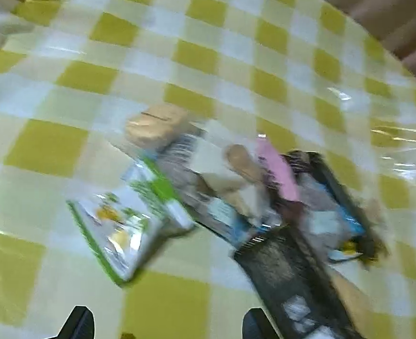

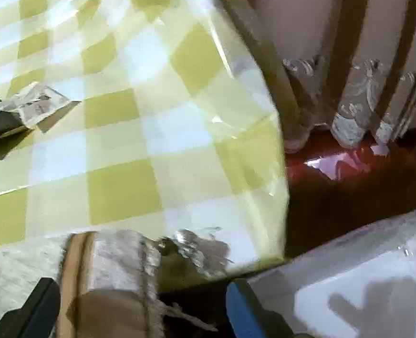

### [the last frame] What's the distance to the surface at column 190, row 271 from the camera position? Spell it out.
eighteen centimetres

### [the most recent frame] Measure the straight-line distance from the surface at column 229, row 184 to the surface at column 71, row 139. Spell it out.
sixteen centimetres

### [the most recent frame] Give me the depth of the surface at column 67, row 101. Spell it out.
thirty centimetres

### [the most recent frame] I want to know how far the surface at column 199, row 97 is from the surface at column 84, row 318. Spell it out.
twenty-two centimetres

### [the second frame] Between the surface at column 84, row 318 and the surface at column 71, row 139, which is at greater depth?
the surface at column 71, row 139

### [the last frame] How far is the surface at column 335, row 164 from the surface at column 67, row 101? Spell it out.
one hundred sixteen centimetres

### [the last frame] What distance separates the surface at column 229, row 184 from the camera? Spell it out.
twenty-four centimetres

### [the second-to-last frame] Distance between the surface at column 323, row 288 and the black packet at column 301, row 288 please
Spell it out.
two centimetres

